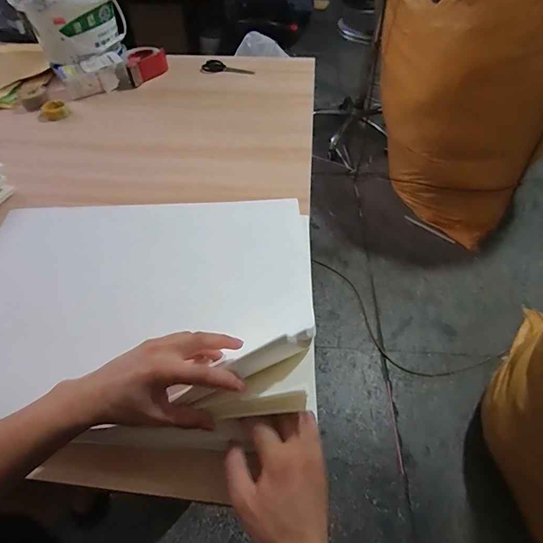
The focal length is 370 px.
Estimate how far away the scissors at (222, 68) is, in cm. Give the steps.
Edges: (200, 70), (254, 72)
Physical size across the view ≈ 16.5 cm
Apparent size = √((254 - 200)² + (72 - 70)²) = 54 px
Depth = focal length × physical size / apparent size = 370 × 16.5 / 54 = 113.1 cm
